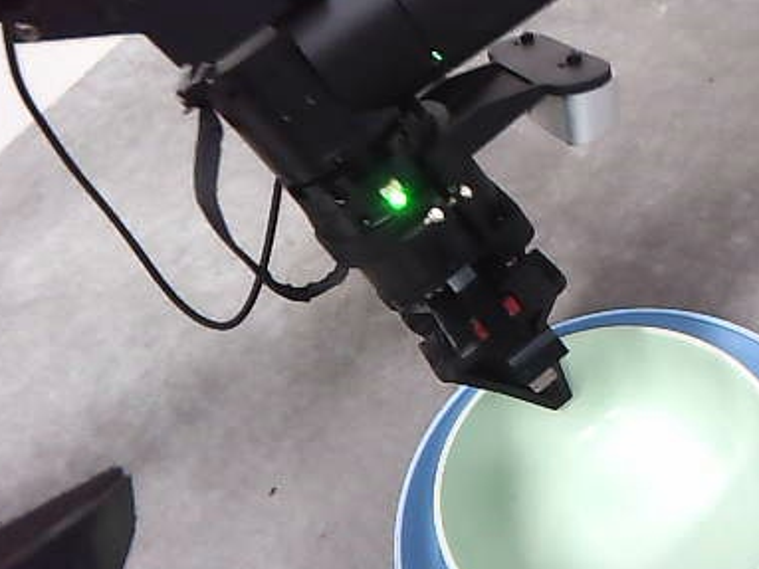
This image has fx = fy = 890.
Work out how far left or right the bowl at 615,522 is from the claw.
That's 6.4 cm to the right.
Going 30 cm along the direction the fingers point: short of the bowl at 615,522 still? Write 1 for yes and 0 for no.
0
From the wrist camera's point of view, how high or low is the bowl at 615,522 relative to the gripper's aim?
That's 15.7 cm down, gripper frame.
